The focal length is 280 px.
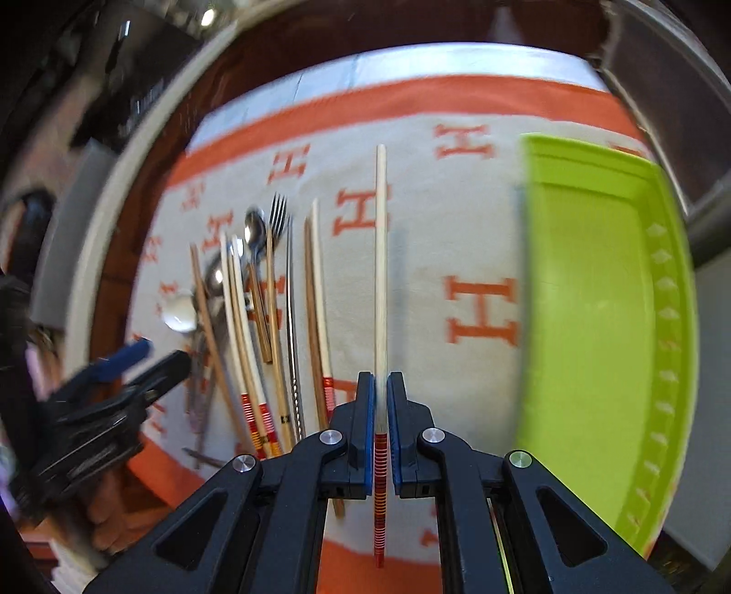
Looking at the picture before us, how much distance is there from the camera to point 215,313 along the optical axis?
0.588 ft

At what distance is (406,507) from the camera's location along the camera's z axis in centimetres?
11.7

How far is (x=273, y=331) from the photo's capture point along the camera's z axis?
0.528 feet

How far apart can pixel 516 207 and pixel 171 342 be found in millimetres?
275

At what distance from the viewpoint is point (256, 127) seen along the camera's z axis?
0.220 metres

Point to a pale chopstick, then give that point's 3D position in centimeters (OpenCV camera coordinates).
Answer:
[380,255], at (0.1, -2.6, 12.1)

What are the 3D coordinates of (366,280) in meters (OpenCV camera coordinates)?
(-0.006, -0.018, 0.148)

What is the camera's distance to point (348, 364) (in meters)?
0.142

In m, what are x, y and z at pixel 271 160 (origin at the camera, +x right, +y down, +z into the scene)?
(-0.089, -0.128, 0.197)

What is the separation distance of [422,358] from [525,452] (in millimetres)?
72

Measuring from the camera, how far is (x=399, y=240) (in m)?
0.146

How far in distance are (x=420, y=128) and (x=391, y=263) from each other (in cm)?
10.1

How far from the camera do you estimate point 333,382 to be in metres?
0.143

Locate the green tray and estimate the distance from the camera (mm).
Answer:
(589, 292), 109 mm

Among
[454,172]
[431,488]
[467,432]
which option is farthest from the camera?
[454,172]

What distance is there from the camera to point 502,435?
0.112 meters

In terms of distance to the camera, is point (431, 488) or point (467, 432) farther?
point (467, 432)

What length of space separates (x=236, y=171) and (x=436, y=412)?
254 millimetres

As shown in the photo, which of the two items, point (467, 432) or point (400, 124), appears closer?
point (467, 432)
